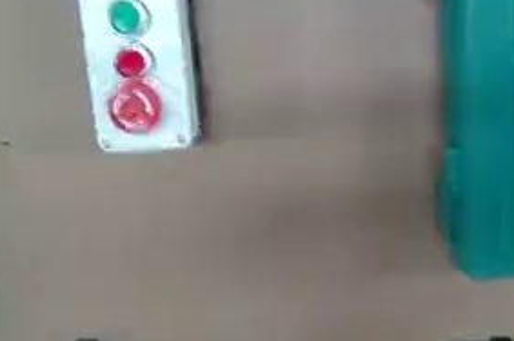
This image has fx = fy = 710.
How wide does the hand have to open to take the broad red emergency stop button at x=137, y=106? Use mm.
38 mm
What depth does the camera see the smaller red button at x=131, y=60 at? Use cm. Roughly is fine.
51 cm
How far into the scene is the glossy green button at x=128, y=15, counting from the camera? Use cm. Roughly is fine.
50 cm
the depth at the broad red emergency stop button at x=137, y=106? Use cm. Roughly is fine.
51 cm
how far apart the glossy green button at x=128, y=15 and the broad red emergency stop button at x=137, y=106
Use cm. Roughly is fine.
7 cm
